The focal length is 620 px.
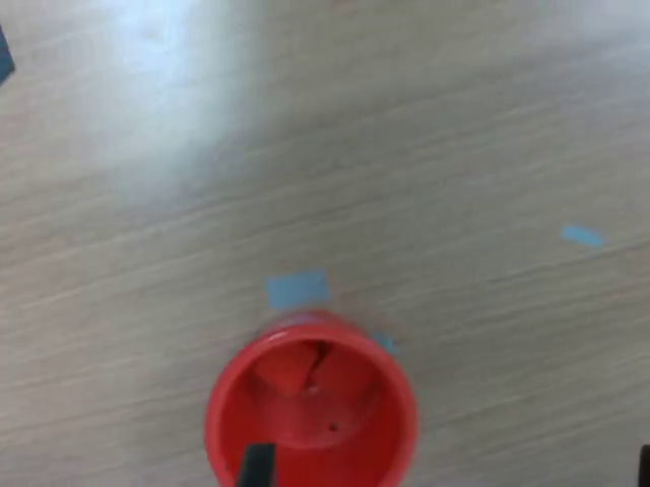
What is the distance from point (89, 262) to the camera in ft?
1.106

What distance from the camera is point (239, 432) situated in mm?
308

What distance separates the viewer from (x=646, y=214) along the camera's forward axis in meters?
0.344

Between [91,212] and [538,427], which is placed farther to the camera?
[538,427]

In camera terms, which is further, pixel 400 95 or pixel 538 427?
pixel 538 427

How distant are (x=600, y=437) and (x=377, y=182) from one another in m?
0.197

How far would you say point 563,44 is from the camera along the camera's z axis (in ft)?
1.081

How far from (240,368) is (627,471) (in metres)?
0.245

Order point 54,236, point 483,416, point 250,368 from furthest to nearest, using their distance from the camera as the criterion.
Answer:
point 483,416
point 54,236
point 250,368

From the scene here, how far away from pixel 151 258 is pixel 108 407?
8.8cm

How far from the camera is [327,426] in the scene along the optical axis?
34.7cm

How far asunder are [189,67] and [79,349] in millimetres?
164

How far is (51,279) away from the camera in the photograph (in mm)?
338

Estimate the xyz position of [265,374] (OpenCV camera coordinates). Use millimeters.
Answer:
(-29, 65, 313)

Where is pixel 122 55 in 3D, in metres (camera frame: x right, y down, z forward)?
(-0.104, -0.098, 0.323)

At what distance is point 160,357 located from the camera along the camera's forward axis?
346 millimetres

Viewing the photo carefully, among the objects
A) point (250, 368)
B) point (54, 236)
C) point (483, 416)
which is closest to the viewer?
point (250, 368)

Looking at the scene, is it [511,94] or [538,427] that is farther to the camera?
[538,427]

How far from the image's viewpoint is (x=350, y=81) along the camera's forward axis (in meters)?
0.329

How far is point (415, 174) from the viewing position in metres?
0.337

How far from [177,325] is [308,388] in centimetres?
8.0

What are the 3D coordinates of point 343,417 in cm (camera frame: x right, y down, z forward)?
(1.1, 9.6, 34.6)

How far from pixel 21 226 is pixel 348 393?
7.77 inches
